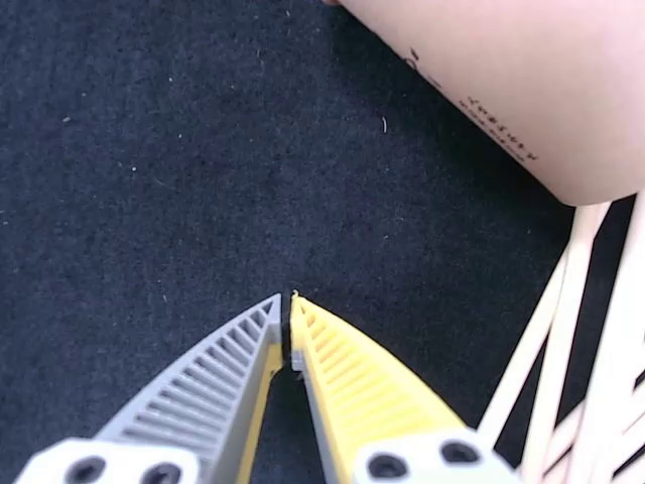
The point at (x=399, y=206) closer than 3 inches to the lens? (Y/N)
N.
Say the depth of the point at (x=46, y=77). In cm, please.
Approx. 17.1 centimetres.
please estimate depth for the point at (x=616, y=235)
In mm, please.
Approx. 152 millimetres.
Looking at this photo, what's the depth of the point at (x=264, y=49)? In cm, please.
Approx. 17.0 centimetres.
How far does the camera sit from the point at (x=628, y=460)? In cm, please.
Approx. 13.7 centimetres.
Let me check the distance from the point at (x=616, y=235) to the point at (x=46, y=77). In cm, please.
Approx. 21.1 centimetres.
